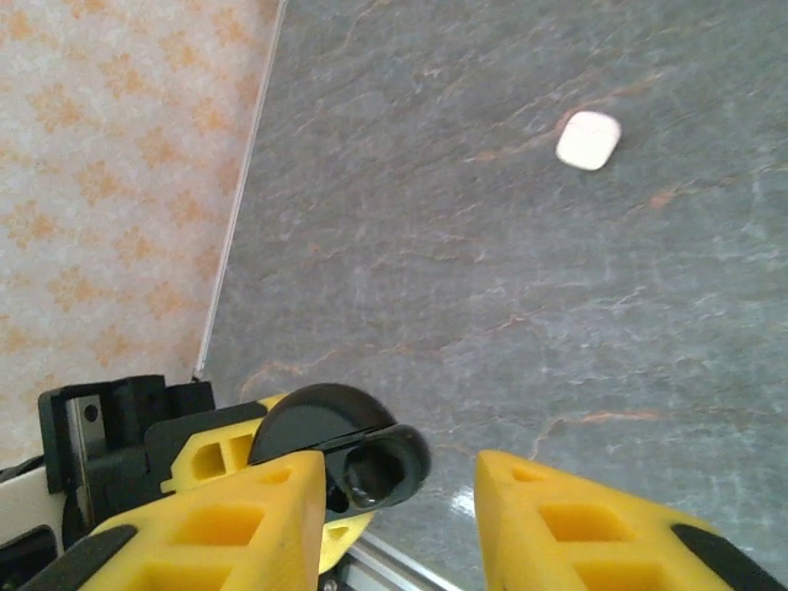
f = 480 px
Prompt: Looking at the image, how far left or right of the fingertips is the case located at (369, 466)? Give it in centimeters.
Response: left: 0.8cm

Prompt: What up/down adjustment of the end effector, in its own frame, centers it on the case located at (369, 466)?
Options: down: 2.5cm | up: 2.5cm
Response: down: 2.5cm

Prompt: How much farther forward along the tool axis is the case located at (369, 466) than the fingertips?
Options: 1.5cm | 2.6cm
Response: 2.6cm

